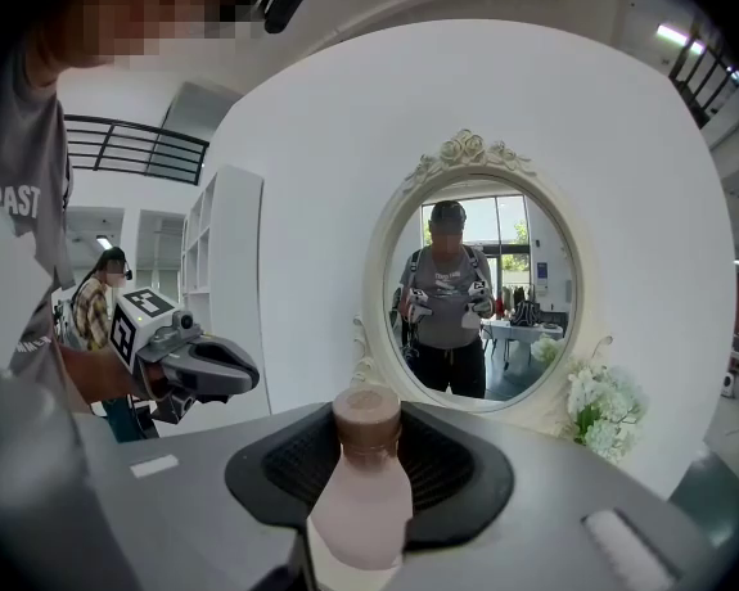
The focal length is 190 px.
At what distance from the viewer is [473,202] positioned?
40.9 cm

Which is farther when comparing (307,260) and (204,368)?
(307,260)

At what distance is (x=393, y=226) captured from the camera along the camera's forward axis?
487 mm

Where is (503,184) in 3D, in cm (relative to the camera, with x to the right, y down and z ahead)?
(31.0, -26.2, 36.7)

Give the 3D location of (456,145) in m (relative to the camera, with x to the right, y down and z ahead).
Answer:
(0.199, -0.346, 0.364)

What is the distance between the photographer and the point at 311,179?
71.0 centimetres

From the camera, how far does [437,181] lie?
0.427 m

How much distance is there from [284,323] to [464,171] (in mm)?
850

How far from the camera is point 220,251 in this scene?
0.793 metres

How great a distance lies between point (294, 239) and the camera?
30.30 inches

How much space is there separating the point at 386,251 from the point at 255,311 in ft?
2.664

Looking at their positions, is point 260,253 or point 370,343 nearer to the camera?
point 370,343

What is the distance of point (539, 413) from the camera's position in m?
0.297

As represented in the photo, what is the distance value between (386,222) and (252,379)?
0.448 metres

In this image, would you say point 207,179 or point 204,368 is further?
point 207,179

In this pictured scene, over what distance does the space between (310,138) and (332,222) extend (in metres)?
0.485

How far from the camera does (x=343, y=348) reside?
0.624 m

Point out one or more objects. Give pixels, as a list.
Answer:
- small container [359, 493]
